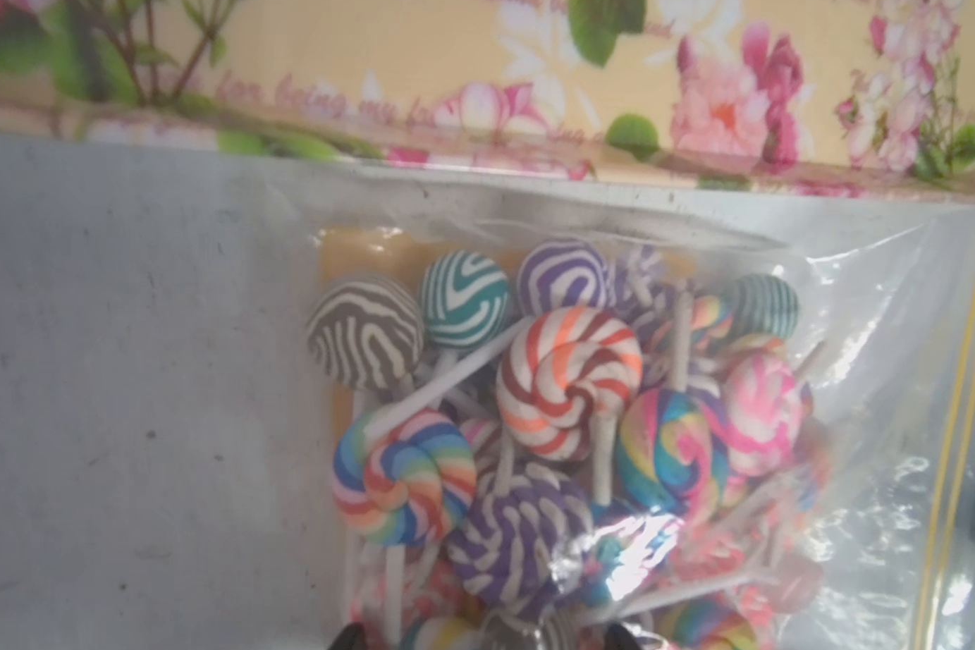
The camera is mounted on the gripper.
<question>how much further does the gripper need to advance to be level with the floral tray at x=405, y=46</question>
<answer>1.5 inches from the fingertips.</answer>
